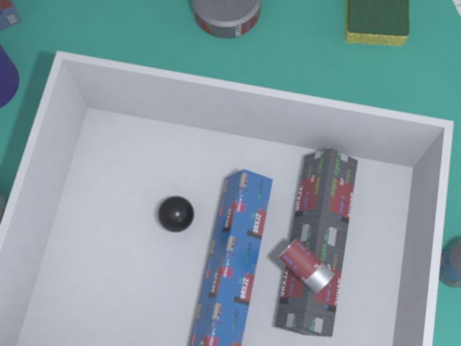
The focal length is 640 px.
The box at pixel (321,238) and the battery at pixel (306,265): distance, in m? 0.048
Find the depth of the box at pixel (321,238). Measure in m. 0.647
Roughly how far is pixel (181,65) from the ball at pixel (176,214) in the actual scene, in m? 0.203
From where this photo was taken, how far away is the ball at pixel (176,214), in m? 0.673
